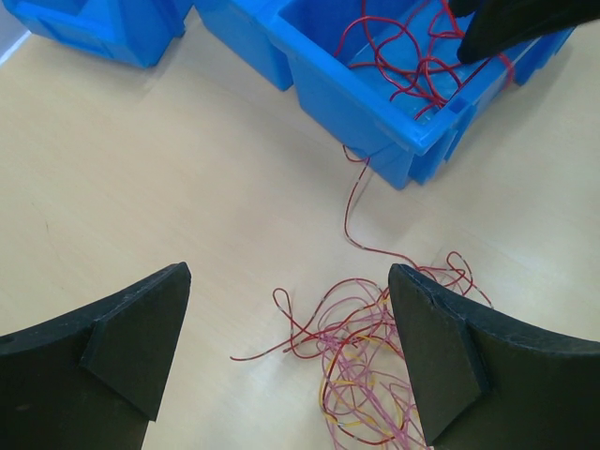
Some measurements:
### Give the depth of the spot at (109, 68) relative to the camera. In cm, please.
Around 39.2 cm

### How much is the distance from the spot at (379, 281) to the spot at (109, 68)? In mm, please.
Around 359 mm

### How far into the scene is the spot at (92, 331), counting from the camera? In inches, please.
Around 3.3 in

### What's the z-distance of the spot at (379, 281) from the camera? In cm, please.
Around 30.0 cm

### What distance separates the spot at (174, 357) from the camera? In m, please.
Around 0.303 m

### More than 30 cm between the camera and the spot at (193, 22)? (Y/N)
Y

